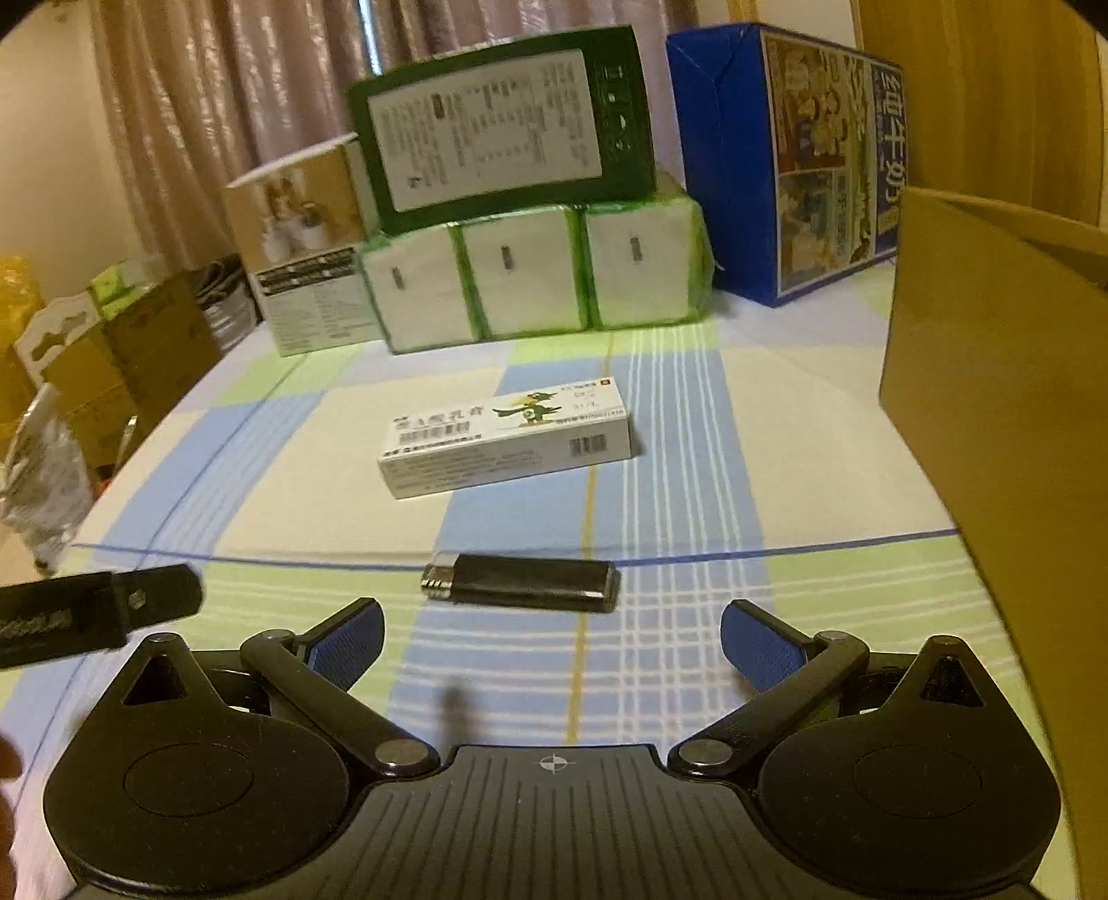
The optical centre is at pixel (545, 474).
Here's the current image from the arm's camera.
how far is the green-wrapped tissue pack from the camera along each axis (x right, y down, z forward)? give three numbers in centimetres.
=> (-1.3, -14.3, 35.0)
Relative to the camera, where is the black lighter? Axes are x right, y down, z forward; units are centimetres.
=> (-1.3, 4.1, 20.5)
